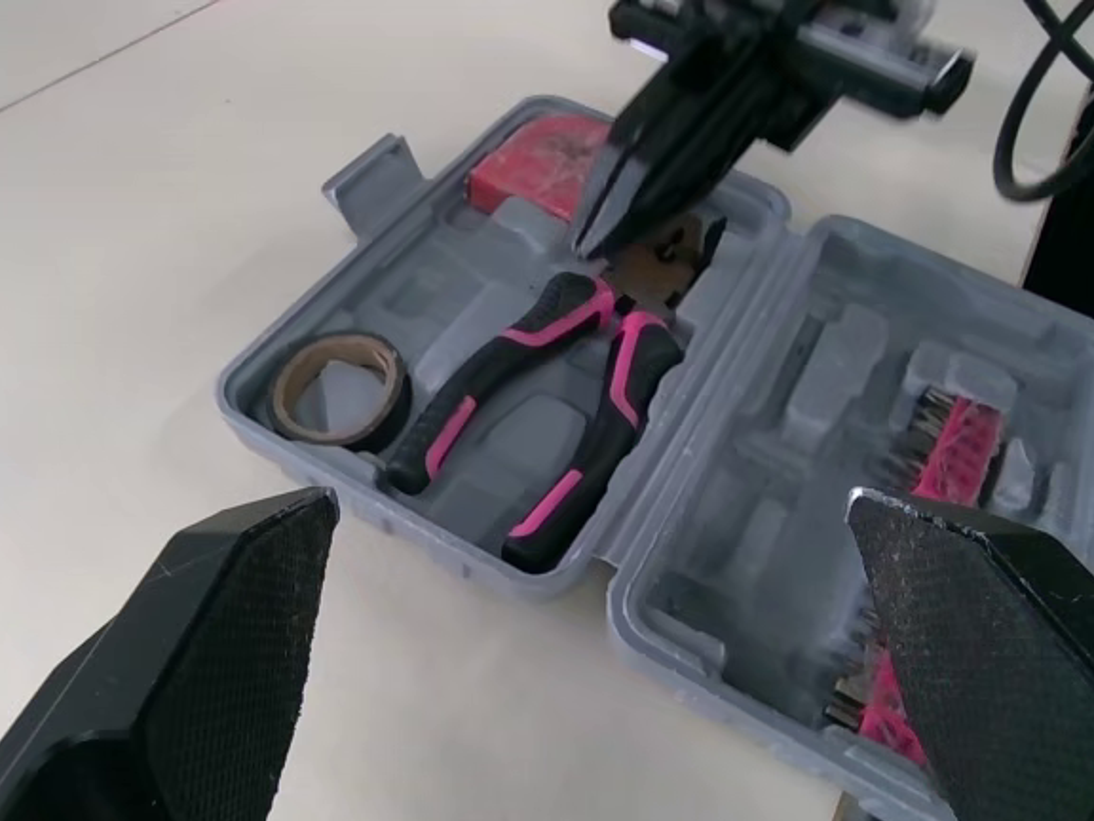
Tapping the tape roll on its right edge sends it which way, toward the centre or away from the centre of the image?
away from the centre

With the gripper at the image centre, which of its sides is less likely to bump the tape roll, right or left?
right

